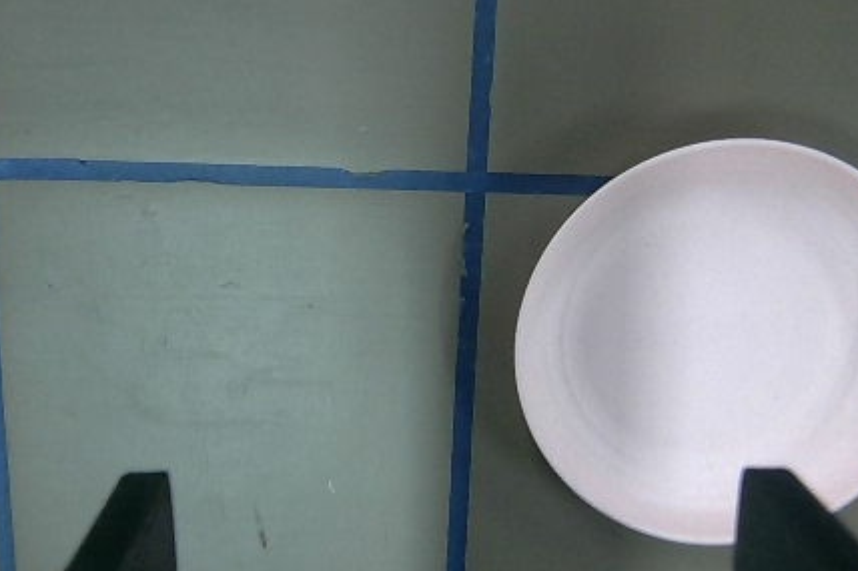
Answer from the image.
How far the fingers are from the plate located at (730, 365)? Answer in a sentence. The Euclidean distance from the gripper fingertips to the plate located at (730, 365) is 0.337 m.
